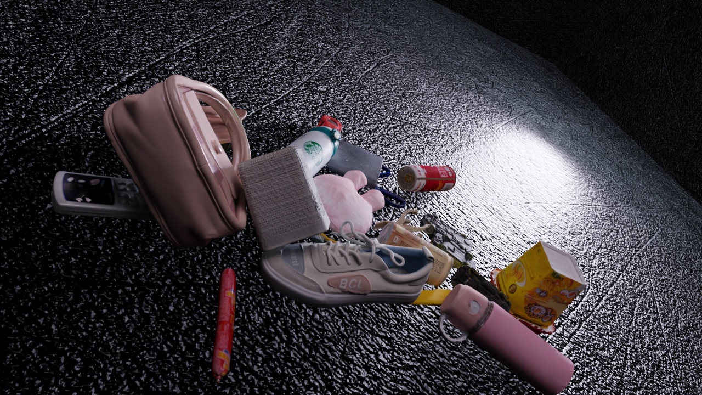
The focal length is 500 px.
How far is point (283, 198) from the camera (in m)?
0.610
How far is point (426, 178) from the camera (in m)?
0.996
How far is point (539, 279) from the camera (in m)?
0.790
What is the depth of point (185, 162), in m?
0.602
